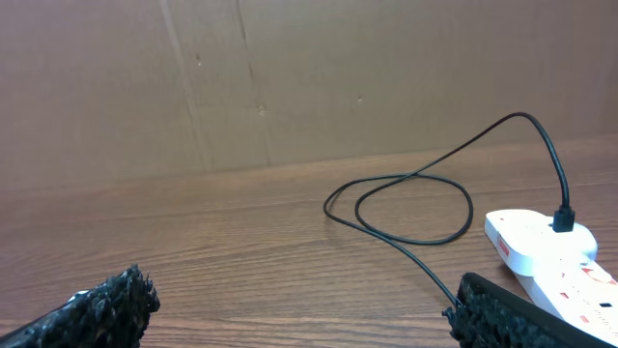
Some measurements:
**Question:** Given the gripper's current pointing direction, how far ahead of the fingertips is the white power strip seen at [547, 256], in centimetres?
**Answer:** The forward offset of the white power strip seen at [547, 256] from the gripper's fingertips along the tool axis is 14.1 centimetres.

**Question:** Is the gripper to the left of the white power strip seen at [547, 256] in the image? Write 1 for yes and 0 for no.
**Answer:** 1

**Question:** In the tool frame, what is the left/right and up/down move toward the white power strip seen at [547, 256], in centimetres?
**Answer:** In gripper coordinates, pointing the fingers straight at the white power strip seen at [547, 256] calls for a shift of 20.5 centimetres to the right and 10.4 centimetres down.

